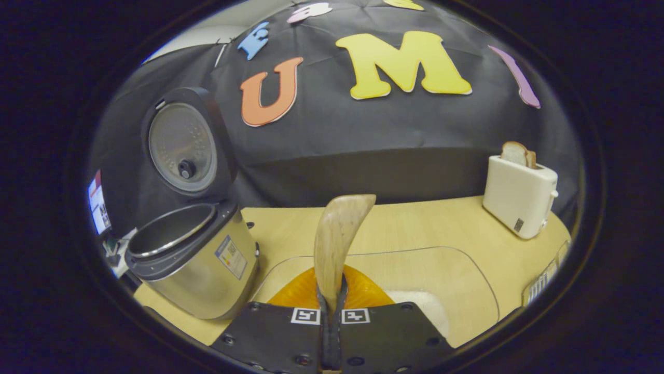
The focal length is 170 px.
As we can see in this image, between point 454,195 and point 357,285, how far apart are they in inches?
21.52

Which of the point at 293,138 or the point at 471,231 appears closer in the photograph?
the point at 471,231

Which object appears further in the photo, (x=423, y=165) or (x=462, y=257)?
(x=423, y=165)

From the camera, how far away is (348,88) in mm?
429

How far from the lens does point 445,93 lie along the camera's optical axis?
1.021 ft

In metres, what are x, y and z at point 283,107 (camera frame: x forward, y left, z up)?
(0.538, 0.173, 0.406)

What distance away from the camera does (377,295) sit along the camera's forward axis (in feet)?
0.293

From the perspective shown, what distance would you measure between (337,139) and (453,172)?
15.57 inches

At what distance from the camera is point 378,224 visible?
0.407m

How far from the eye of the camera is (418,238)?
12.50 inches

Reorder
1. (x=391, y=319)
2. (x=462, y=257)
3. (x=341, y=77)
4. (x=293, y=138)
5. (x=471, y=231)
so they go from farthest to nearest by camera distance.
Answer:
(x=293, y=138)
(x=341, y=77)
(x=471, y=231)
(x=462, y=257)
(x=391, y=319)

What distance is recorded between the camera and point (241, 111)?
23.83 inches

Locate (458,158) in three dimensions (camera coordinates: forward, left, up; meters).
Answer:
(0.399, -0.396, 0.155)

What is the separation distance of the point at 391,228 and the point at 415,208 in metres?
0.121

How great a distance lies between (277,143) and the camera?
24.04 inches

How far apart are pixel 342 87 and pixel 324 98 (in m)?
0.075

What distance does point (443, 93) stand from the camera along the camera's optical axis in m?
0.315

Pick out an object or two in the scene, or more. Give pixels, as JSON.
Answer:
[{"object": "white toaster", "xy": [519, 195]}, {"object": "wooden spoon", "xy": [339, 239]}, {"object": "wire chopstick holder", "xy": [542, 282]}, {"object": "clear container", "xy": [467, 270]}, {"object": "open rice cooker", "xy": [194, 265]}]
